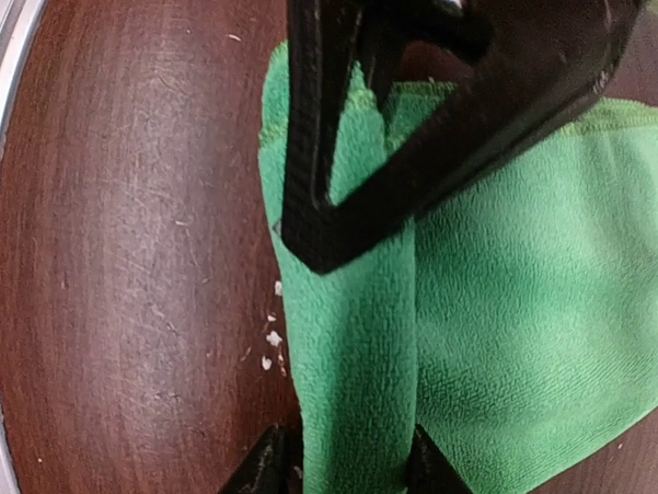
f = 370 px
From the viewpoint of this shot, is pixel (505, 229) under 240 millimetres away?
Answer: Yes
So how far away from us is pixel (186, 393) in this picture?
Answer: 102 millimetres
In the actual world, pixel (549, 413) is how far from pixel (505, 229)?
Answer: 71 millimetres
What's the range from the camera to pixel (549, 413)?
Answer: 110 millimetres
